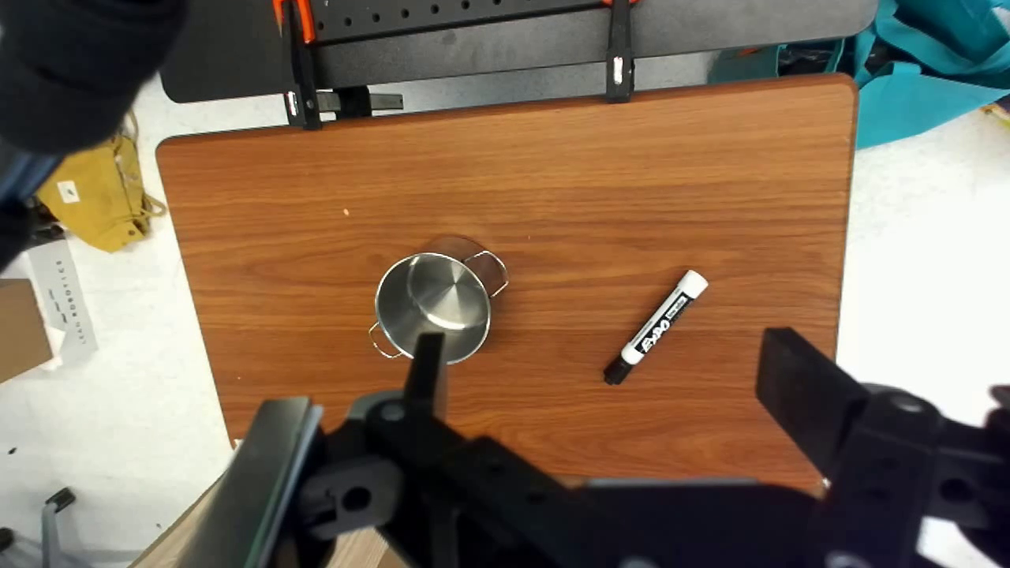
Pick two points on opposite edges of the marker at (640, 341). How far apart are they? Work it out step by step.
Physical span ≈ 12.5 cm
Edges: (606, 381), (700, 275)
Span in the image = sqrt((700 - 606)^2 + (381 - 275)^2) = 142 px
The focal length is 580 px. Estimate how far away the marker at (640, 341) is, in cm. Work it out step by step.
Distance = focal length * physical span / span in the image = 580 * 12.5 / 142 = 51.1 cm
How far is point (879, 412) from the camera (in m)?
0.11
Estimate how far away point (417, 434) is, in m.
0.11
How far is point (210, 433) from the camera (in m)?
1.66
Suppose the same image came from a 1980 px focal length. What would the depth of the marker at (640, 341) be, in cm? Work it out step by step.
Distance = focal length * physical span / span in the image = 1980 * 12.5 / 142 = 174.3 cm
